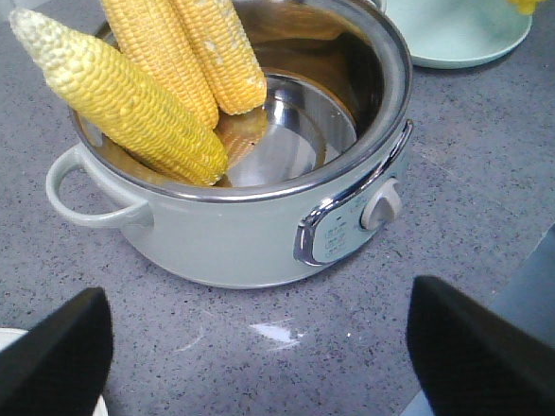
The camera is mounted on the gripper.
range delta the spot at column 216, row 86 minus the spot at column 261, row 231:
9.4cm.
the spot at column 416, row 238 camera distance:
40.0cm.
the spot at column 392, row 299 vs the spot at column 530, row 132 nearer:
The spot at column 392, row 299.
the spot at column 230, row 162 distance from lens:
40.3cm.
measured distance the spot at column 416, row 238 to the spot at column 216, row 86:
20.9cm.
point-to-point distance the spot at column 392, row 299–the spot at column 261, row 231:
14.2cm.
